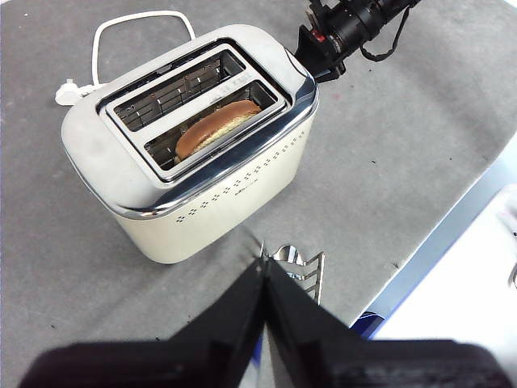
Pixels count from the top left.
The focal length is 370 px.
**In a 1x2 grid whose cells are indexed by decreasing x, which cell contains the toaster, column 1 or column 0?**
Column 1.

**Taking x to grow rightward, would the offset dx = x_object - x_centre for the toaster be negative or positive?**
Negative.

